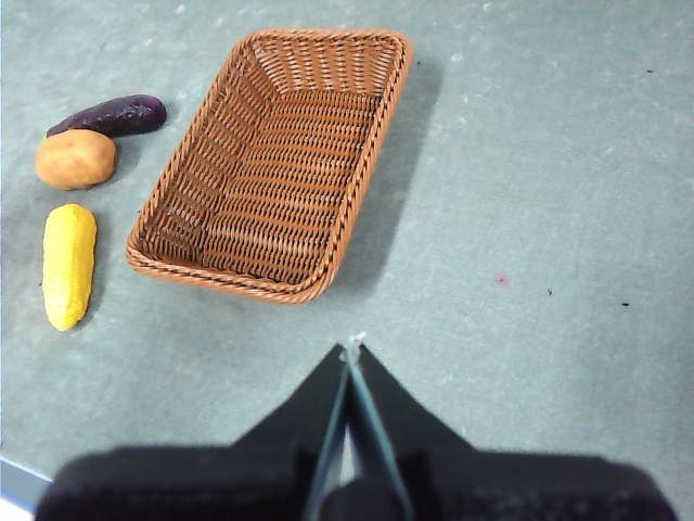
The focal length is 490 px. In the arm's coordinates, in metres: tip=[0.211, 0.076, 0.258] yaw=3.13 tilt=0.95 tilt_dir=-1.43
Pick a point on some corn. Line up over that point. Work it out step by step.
Corn: at (68, 267)
Spot straight below the gripper: (424, 483)
Gap right in the image ≈ -0.314 m
Gap up in the image ≈ 0.182 m
Image right, in the arm's axes = (cos(yaw), sin(yaw)) = (cos(3.13), sin(3.13)) = (-1.000, 0.012)
Image up, in the arm's axes = (-sin(yaw), cos(yaw)) = (-0.012, -1.000)
Move = gap right × image right + gap up × image up = -0.314 × (-1.000, 0.012) + 0.182 × (-0.012, -1.000) = (0.312, -0.186) m
Goal = tip + move = (0.211, 0.076) + (0.312, -0.186) = (0.523, -0.110) m
Length of the move = √(0.312² + (-0.186)²) = 0.363 m
Lined up to begin with (within 0.02 m)? 0.363 ≥ 0.02, so no
